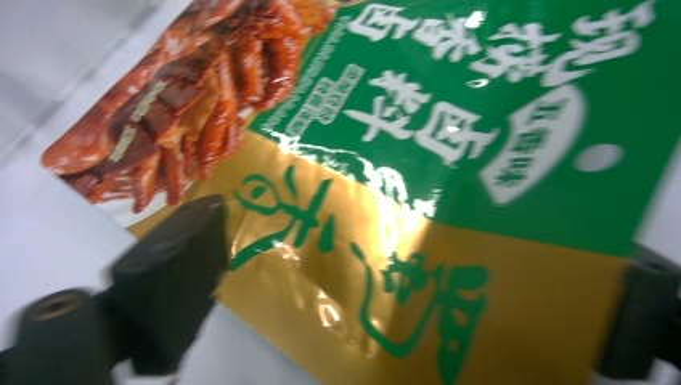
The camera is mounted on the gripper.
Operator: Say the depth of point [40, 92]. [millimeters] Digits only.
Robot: 183
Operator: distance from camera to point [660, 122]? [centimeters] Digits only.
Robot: 9.7
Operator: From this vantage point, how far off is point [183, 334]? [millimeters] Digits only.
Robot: 71
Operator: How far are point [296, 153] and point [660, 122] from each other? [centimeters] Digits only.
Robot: 11.0
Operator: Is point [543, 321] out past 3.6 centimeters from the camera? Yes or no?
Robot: Yes.
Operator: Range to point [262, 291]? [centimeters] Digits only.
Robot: 11.7
